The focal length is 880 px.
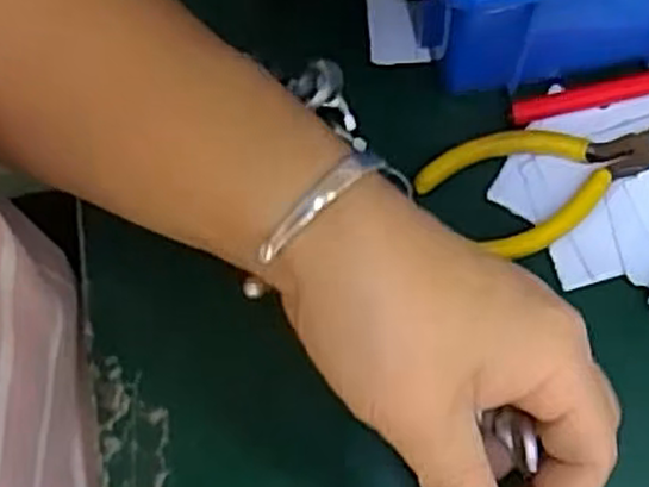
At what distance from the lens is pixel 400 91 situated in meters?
0.35

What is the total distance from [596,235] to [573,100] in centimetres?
5.3

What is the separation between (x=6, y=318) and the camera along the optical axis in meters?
0.24

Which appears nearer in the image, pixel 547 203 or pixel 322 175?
pixel 322 175

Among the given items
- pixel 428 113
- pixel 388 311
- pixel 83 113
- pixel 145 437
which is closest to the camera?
pixel 388 311

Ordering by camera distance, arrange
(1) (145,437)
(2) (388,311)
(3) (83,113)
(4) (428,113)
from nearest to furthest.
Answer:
(2) (388,311) < (3) (83,113) < (1) (145,437) < (4) (428,113)

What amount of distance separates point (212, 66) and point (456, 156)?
4.33 inches

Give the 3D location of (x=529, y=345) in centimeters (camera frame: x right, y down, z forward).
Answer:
(5.4, 2.7, 22.9)

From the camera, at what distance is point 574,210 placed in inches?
12.47

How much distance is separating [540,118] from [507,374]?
13.2 centimetres

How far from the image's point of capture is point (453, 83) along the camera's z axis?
1.128 ft

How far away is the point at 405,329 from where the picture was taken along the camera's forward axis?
226mm

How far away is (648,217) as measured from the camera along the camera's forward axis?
313 millimetres

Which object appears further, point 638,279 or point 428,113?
point 428,113

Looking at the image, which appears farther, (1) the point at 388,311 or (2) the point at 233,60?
(2) the point at 233,60

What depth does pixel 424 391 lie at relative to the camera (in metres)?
0.23

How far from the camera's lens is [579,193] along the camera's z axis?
12.56 inches

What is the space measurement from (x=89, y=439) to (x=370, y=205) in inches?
5.99

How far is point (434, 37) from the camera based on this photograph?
0.34 meters

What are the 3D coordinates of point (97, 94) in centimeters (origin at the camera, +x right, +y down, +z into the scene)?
(-6.3, -4.1, 25.1)

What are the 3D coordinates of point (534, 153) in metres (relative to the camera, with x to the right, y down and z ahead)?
(0.079, -0.034, 0.327)

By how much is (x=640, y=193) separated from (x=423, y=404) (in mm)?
140

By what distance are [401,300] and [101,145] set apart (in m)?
0.10
